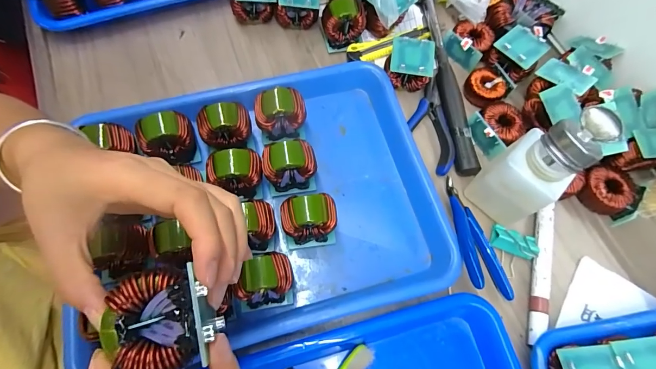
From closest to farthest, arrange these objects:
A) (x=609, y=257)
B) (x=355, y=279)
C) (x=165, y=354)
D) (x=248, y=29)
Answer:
1. (x=165, y=354)
2. (x=355, y=279)
3. (x=609, y=257)
4. (x=248, y=29)

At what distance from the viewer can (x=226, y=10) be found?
42.9cm

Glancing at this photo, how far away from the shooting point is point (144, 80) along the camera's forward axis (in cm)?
39.3

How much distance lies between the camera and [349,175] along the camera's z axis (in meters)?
0.351

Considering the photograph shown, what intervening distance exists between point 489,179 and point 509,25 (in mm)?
215

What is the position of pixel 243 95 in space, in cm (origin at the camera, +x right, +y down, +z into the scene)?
(-8.8, -9.2, 35.3)

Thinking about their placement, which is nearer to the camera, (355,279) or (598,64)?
(355,279)

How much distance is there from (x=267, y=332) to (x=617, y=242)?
0.367 m

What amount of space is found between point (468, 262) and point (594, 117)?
0.517 feet

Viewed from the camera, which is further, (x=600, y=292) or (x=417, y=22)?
(x=417, y=22)

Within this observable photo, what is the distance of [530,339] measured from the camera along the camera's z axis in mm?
299

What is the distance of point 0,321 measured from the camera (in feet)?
0.742

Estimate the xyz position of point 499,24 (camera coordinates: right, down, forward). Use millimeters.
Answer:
(204, -189, 407)

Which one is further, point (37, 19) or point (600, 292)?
point (37, 19)

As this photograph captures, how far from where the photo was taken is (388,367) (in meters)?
0.285

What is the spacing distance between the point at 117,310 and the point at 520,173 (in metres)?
0.294

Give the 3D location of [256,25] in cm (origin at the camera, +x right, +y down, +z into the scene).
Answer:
(-8.9, -19.7, 42.2)

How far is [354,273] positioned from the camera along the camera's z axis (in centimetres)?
31.3

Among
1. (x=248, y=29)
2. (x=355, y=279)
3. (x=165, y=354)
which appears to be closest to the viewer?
(x=165, y=354)

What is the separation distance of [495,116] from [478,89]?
1.53 inches

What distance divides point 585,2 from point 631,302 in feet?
1.076

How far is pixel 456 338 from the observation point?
0.975 ft

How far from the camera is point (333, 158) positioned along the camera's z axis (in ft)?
1.171
